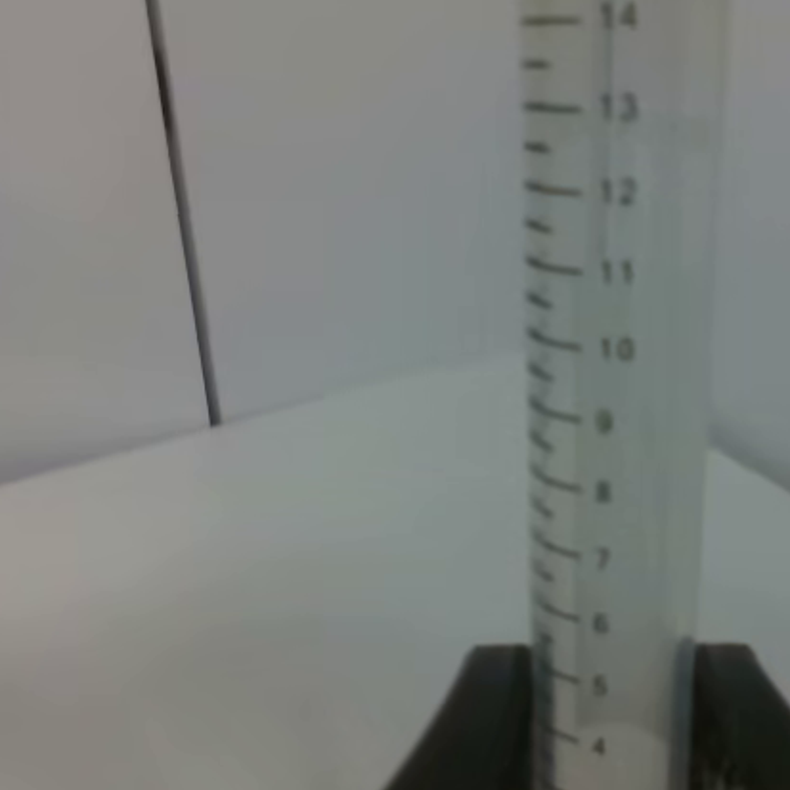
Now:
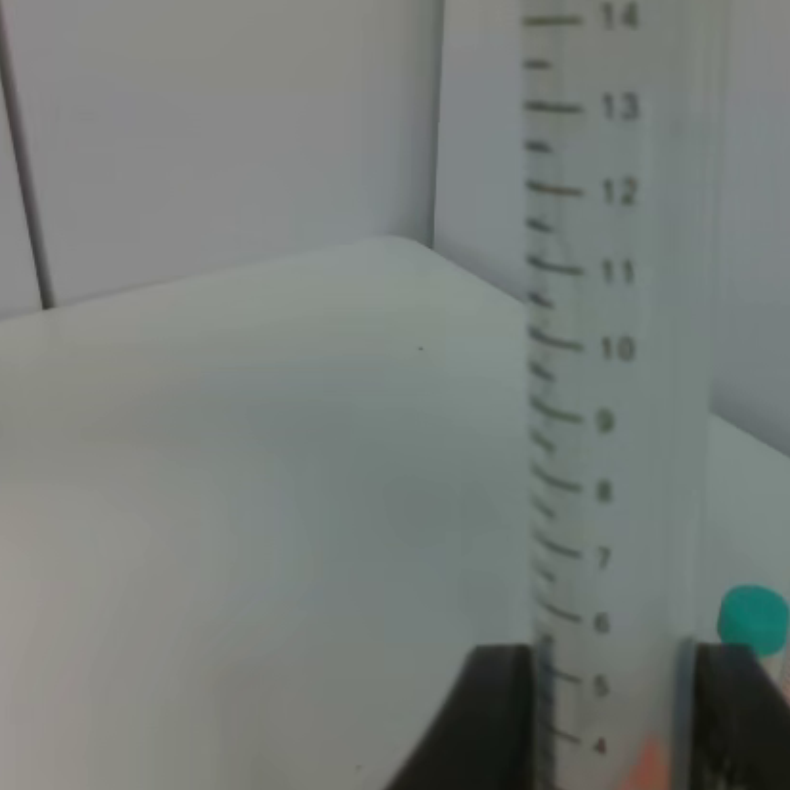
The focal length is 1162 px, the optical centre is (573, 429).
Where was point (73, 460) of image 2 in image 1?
[239, 584]
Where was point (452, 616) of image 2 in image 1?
hidden
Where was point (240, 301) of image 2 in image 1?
[392, 414]
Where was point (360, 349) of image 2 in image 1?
[507, 464]
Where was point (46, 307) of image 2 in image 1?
[213, 423]
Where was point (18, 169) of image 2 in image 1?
[192, 297]
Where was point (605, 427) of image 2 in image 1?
moved
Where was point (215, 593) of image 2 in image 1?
[373, 730]
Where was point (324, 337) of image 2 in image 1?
[472, 452]
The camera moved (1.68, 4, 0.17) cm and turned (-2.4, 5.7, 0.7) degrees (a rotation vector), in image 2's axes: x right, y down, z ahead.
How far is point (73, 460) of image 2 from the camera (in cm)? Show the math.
Match in image 1: (239, 584)
Lens distortion: small
Corrected for the turn = (239, 584) rotated by (2.4, -5.7, -0.7) degrees = (113, 544)
Shift in y = 544 - 460 = 84 px
Pixels from centre = 544 - 429 = 115 px
Depth = (focal length * move down - pixels from centre * move ahead) / shift = (1162 * 4 - 115 * 0.17) / 84 = (4648 - 19.55) / 84 = 4628.45 / 84 = 55.1 cm
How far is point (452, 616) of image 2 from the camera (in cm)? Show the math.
Match in image 1: hidden, so can't triangulate
Depth by eye ≈ 49.6 cm
